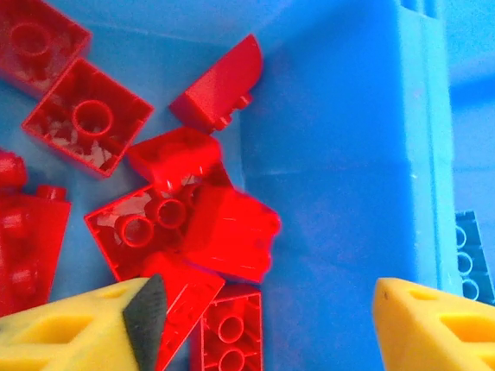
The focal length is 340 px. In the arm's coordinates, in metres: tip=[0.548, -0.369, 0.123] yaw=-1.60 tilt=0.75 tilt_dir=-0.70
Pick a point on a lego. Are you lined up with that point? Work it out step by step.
Lego: at (29, 43)
Where the gripper would land, going straight down: (208, 271)
Error right in the picture: about -0.066 m
Error up in the picture: about 0.088 m
Picture right, in the arm's axes = (cos(yaw), sin(yaw)) = (cos(-1.60), sin(-1.60)) = (-0.029, -1.000)
Picture up, in the arm's axes = (-sin(yaw), cos(yaw)) = (1.000, -0.029)
Move = error right * picture right + error up * picture up = -0.066 * (-0.029, -1.000) + 0.088 * (1.000, -0.029) = (0.090, 0.063) m
Goal = tip + move = (0.548, -0.369) + (0.090, 0.063) = (0.638, -0.306) m
Length of the move = sqrt(0.090^2 + 0.063^2) = 0.110 m
Lined up (within 0.02 m)? 0.110 >= 0.02, so no
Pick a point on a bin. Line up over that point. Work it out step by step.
Bin: at (340, 143)
Where the gripper would land, going straight down: (208, 271)
Error right in the picture: about 0.037 m
Error up in the picture: about 0.048 m
Picture right, in the arm's axes = (cos(yaw), sin(yaw)) = (cos(-1.60), sin(-1.60)) = (-0.029, -1.000)
Picture up, in the arm's axes = (-sin(yaw), cos(yaw)) = (1.000, -0.029)
Move = error right * picture right + error up * picture up = 0.037 * (-0.029, -1.000) + 0.048 * (1.000, -0.029) = (0.047, -0.038) m
Goal = tip + move = (0.548, -0.369) + (0.047, -0.038) = (0.595, -0.407) m
Length of the move = sqrt(0.047^2 + (-0.038)^2) = 0.060 m
Lined up already (within 0.02 m)? 0.060 >= 0.02, so no
